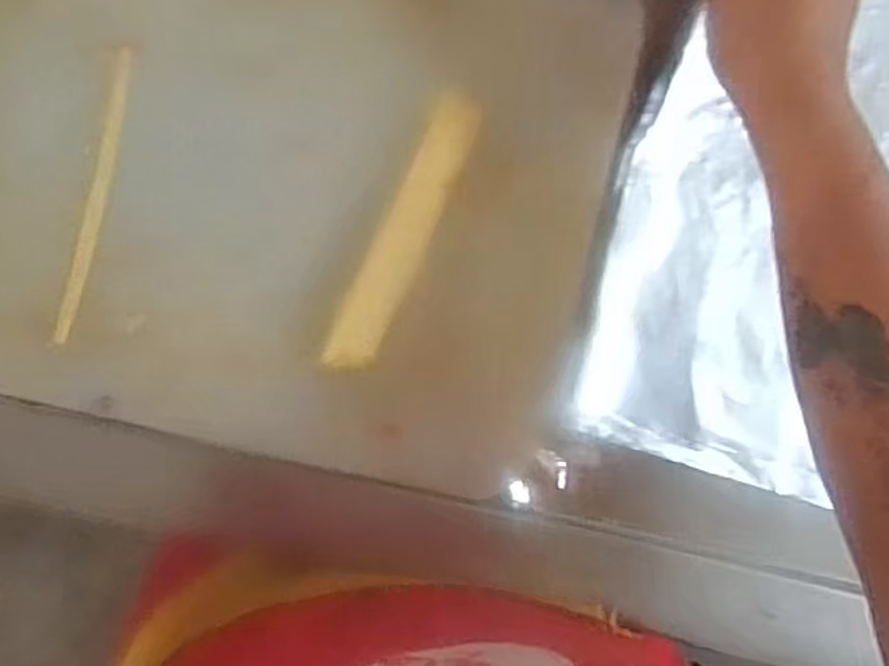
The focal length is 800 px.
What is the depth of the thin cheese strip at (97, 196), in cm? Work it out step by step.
Edges: (129, 47), (64, 345)
Real size: about 15.4 cm
Apparent size = sqrt((129 - 64)^2 + (345 - 47)^2) = 305 px
Depth = focal length * real size / apparent size = 800 * 15.4 / 305 = 40.4 cm
